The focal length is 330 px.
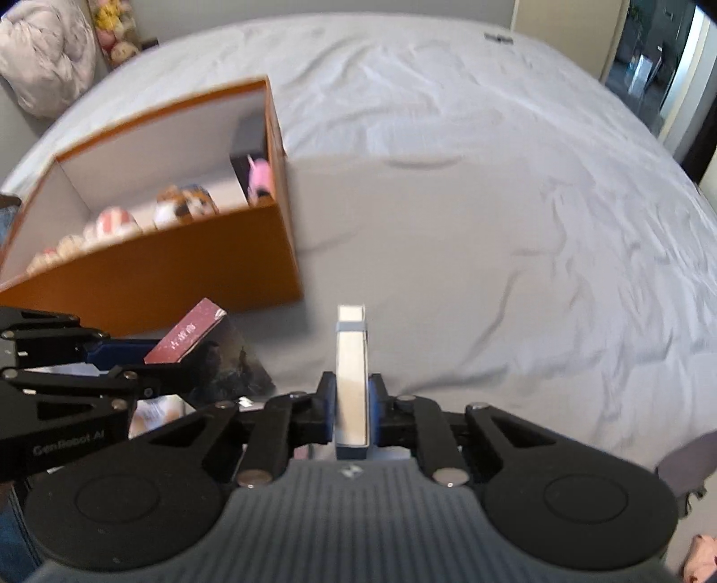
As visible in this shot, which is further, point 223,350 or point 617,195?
point 617,195

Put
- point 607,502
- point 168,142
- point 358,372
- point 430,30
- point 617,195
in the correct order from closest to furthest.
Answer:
point 607,502 → point 358,372 → point 168,142 → point 617,195 → point 430,30

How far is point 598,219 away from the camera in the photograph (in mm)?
345

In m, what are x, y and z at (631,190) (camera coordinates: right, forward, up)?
(0.452, 0.386, 0.184)

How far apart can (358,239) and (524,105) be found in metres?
0.48

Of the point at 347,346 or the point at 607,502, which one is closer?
the point at 607,502

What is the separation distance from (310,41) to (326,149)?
0.57 meters

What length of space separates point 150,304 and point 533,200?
0.43 meters

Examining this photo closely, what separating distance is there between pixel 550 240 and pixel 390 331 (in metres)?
0.21

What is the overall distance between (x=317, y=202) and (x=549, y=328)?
26.9cm

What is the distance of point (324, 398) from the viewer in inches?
4.27

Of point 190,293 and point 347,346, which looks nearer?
point 347,346

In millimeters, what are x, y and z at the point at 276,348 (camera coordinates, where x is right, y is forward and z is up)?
(-66, 269, -38)

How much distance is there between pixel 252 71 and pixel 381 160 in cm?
44.6

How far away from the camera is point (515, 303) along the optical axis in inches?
11.24

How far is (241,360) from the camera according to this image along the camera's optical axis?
21.2cm

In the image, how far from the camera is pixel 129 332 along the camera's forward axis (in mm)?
264

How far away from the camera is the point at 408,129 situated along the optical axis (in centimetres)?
42.8

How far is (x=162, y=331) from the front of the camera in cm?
27.2

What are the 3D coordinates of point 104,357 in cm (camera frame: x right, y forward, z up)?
(-14.9, 15.3, -3.2)

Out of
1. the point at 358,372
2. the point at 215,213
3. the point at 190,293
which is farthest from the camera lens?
the point at 190,293

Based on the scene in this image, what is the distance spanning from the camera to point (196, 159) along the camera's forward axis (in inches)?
14.08

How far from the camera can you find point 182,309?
25.6 centimetres
